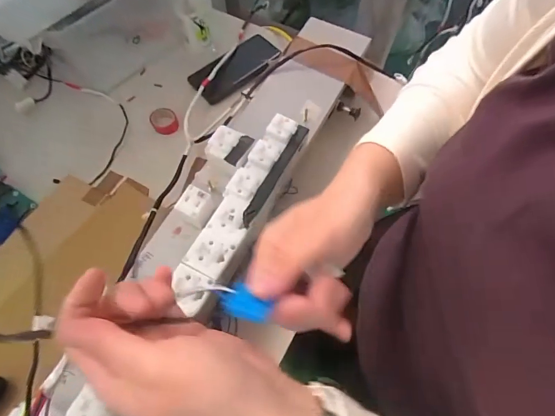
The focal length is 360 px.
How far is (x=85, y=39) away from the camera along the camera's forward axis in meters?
0.569

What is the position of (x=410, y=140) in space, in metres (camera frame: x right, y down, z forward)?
(0.113, -0.057, 0.309)

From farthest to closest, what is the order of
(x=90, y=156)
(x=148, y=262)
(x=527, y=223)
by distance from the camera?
(x=90, y=156)
(x=148, y=262)
(x=527, y=223)

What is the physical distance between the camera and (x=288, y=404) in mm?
192

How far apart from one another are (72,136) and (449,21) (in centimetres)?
84.2

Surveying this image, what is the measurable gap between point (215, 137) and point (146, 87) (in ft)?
0.940

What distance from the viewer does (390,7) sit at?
43.17 inches

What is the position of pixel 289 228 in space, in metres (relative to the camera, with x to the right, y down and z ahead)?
(0.008, 0.014, 0.243)

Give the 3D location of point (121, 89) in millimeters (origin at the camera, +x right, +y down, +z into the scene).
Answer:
(-277, -211, 646)

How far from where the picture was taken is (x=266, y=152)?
0.449 m

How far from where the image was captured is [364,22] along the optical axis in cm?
111.7

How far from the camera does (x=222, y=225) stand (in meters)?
0.418

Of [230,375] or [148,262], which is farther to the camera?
[148,262]

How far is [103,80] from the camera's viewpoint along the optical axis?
629 millimetres

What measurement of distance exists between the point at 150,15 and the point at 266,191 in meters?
0.414

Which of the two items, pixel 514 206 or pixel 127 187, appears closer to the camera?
pixel 514 206

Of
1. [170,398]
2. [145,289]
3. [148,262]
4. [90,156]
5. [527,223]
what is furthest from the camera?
[90,156]

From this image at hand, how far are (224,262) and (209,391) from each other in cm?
23.1

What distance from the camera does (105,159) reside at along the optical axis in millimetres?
635

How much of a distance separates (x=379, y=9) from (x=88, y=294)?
3.828 ft

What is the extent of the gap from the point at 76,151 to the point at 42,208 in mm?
148

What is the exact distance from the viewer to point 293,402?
196mm

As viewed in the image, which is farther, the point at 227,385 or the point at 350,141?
the point at 350,141
